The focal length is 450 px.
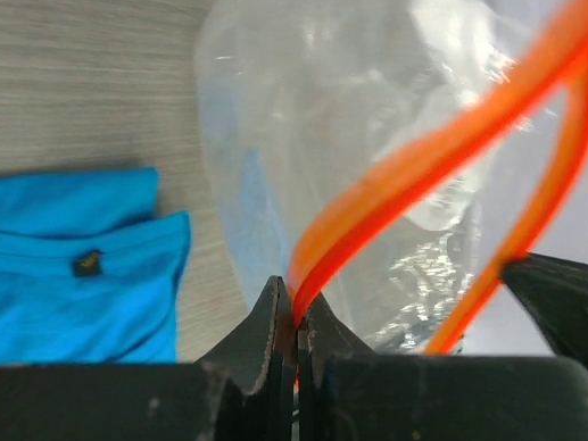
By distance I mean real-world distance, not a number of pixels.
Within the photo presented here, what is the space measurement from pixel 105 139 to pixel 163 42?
77 mm

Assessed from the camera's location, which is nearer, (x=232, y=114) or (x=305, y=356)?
(x=305, y=356)

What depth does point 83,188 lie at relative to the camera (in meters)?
0.273

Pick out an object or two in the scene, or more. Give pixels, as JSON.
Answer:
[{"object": "orange-red zipper", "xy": [428, 167]}]

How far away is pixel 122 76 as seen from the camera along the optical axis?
294 mm

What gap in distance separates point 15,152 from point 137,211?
0.249 ft

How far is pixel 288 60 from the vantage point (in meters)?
0.389

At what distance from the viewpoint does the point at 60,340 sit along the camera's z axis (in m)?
0.279

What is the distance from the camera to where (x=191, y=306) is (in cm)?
37.2

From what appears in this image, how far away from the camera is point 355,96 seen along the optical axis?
17.79 inches

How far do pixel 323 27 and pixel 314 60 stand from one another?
31 mm

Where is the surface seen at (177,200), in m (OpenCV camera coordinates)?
(-0.088, -0.015, 0.342)

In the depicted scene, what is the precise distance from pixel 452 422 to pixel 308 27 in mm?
409

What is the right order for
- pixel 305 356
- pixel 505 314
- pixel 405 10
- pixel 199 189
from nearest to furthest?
pixel 305 356 < pixel 199 189 < pixel 405 10 < pixel 505 314

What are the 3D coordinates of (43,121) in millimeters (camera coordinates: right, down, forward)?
(-149, -59, 268)

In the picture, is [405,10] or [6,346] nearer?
[6,346]

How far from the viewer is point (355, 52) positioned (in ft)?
1.447

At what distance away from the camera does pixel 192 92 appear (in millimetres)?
331
